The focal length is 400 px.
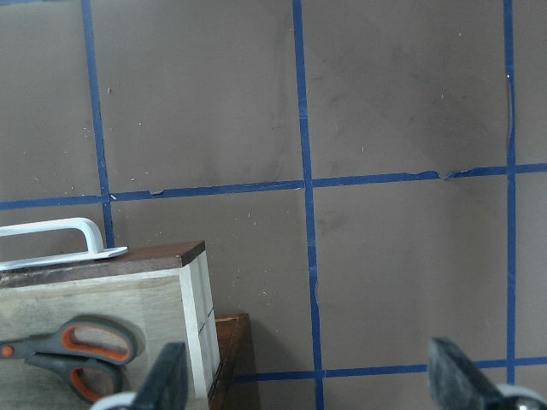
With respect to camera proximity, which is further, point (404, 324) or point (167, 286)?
point (404, 324)

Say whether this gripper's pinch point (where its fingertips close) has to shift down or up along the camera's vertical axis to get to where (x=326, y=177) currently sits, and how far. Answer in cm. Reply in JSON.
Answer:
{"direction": "up", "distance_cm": 9.2}

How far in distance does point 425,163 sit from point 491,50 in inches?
5.70

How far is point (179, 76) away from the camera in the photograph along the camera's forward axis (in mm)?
459

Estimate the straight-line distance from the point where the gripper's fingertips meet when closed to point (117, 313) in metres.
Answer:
0.25

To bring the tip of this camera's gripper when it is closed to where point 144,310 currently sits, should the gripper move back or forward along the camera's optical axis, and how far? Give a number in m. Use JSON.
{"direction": "forward", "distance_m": 0.192}

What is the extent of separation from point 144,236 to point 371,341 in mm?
306

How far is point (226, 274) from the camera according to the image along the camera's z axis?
1.587 feet

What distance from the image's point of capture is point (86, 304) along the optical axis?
1.167ft

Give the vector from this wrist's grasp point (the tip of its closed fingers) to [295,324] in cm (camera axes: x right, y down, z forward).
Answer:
(1.3, 8.7, 32.8)

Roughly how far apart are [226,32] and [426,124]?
9.97 inches

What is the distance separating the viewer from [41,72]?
462 millimetres

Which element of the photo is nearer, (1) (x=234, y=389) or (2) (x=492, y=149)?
(2) (x=492, y=149)

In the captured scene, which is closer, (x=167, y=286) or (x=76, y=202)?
(x=167, y=286)

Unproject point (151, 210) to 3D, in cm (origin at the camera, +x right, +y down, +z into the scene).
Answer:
(-14.8, 0.5, 47.7)

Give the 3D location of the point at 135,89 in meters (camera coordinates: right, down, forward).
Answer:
(-0.162, -0.137, 0.462)

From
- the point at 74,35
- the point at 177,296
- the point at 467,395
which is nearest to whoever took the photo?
the point at 467,395

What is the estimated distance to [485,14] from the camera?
44.3 centimetres

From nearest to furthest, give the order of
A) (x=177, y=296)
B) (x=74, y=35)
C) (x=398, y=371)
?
(x=177, y=296) → (x=74, y=35) → (x=398, y=371)

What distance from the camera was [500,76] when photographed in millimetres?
451

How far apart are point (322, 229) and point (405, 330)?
0.531 ft

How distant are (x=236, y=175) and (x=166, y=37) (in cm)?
17.7

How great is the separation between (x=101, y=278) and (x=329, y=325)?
10.73 inches

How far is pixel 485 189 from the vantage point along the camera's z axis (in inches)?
18.32

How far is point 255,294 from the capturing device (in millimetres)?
486

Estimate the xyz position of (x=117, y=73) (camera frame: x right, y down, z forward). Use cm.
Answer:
(-18.2, -15.5, 46.0)

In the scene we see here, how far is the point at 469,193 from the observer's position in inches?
18.36
